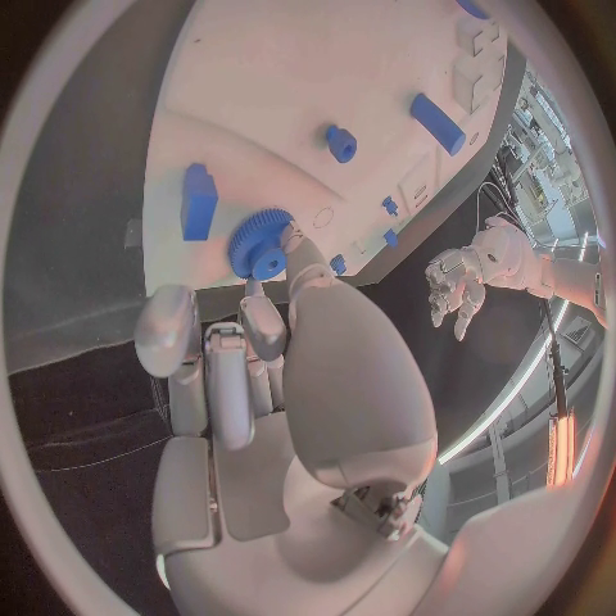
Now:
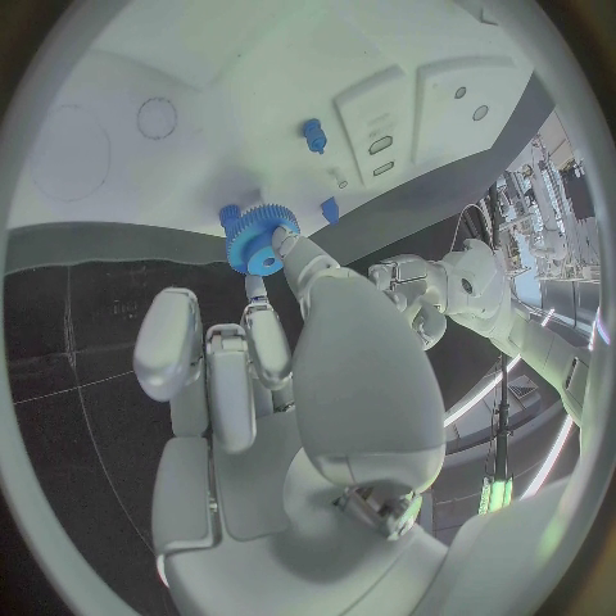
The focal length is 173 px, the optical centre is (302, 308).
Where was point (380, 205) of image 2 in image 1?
[418, 218]
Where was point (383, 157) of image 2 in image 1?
[421, 195]
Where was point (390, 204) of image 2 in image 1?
[424, 214]
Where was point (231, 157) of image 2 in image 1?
[347, 228]
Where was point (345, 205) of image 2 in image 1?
[397, 230]
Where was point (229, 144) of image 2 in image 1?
[348, 222]
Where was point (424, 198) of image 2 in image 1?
[446, 197]
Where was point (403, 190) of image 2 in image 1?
[432, 202]
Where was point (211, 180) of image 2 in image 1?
[333, 243]
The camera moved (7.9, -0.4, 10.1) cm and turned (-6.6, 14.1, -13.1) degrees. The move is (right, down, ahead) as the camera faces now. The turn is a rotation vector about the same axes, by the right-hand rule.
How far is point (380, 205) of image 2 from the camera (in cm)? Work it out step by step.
Match in image 1: (418, 218)
Lens distortion: too large to triangulate
Depth by eye ≈ 27.0 cm
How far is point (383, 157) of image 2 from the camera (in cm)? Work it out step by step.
Match in image 1: (421, 195)
Lens distortion: too large to triangulate
Depth by eye ≈ 14.0 cm
